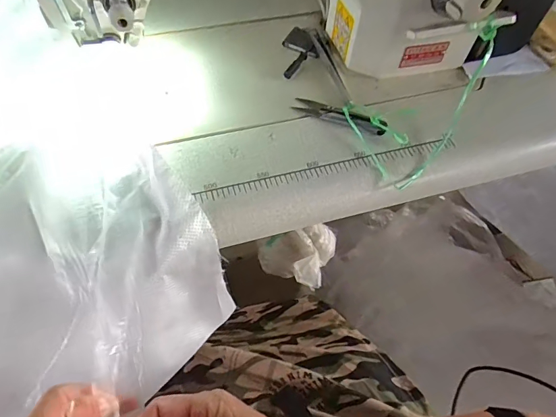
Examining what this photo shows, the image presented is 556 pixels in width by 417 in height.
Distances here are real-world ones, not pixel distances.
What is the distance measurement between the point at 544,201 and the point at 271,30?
50.1cm

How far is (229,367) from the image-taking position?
426mm

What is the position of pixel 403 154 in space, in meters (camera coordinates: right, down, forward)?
(0.123, -0.053, 0.388)

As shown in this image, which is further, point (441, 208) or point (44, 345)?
point (441, 208)

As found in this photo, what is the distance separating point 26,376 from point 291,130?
0.984 ft

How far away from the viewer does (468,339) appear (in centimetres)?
64.9

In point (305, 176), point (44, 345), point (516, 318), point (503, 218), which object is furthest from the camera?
point (503, 218)

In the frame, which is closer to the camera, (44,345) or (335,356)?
(44,345)

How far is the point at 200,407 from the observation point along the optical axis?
0.261 metres

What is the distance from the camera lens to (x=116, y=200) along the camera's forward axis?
1.126 feet

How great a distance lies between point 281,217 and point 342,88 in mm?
169

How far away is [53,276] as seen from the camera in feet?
0.993

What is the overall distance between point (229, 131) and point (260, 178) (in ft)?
0.221

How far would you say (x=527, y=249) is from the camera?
27.31 inches

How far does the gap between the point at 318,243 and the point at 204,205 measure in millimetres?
231

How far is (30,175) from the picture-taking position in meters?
0.329

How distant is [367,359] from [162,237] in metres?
0.277

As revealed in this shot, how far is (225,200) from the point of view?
35.4 centimetres

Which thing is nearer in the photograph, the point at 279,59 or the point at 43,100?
the point at 43,100

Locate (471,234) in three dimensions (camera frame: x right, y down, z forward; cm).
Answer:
(37.6, 5.0, 76.9)

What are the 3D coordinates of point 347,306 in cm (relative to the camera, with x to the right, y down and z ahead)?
(13.3, 18.9, 76.2)

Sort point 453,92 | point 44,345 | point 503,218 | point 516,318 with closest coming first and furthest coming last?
point 44,345 < point 453,92 < point 516,318 < point 503,218

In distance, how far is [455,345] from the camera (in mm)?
662
